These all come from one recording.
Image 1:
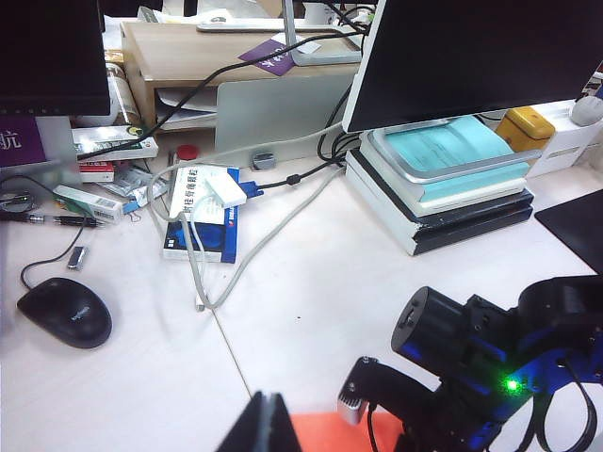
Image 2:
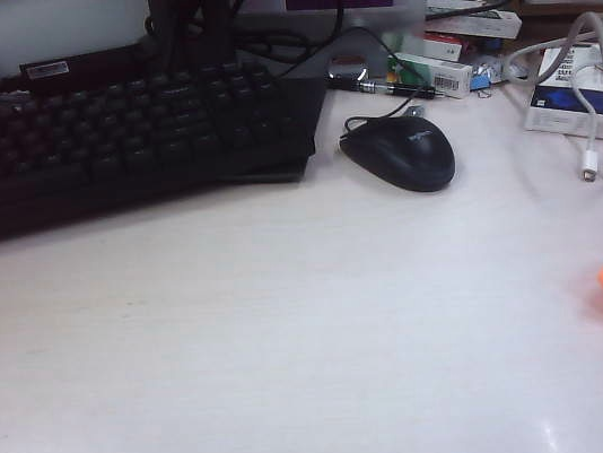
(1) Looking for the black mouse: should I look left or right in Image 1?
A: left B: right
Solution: A
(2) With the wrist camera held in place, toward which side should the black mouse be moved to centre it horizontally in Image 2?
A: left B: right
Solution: A
